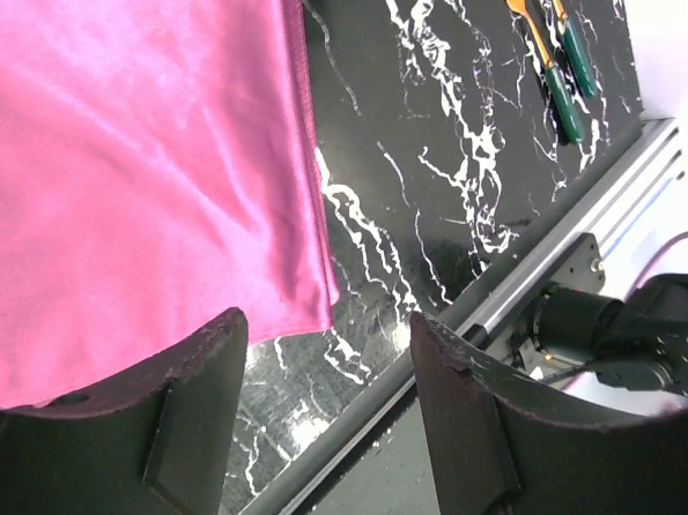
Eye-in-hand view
Depth to point (396, 206), please. A rough figure will do. Write numbers in words.
=> Three hundred twenty-nine millimetres
How far apart, point to point, are point (156, 166) and point (396, 206)? A rough figure will do. Write numbers in words.
=> One hundred sixty-six millimetres
distance camera point (206, 371)
A rough figure will do. Write numbers in words.
=> Ninety-nine millimetres
Would you say point (164, 389) is behind point (296, 456), depth-wise, from the camera's view?
=> No
How much distance separates the camera from point (156, 166)? A rough figure will do. Write numbers in words.
=> Two hundred thirty-four millimetres
